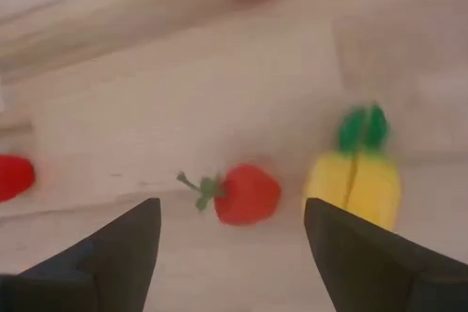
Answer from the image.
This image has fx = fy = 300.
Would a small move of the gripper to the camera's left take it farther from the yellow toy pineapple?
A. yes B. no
A
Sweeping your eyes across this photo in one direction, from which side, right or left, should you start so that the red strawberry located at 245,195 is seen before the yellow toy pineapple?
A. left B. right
A
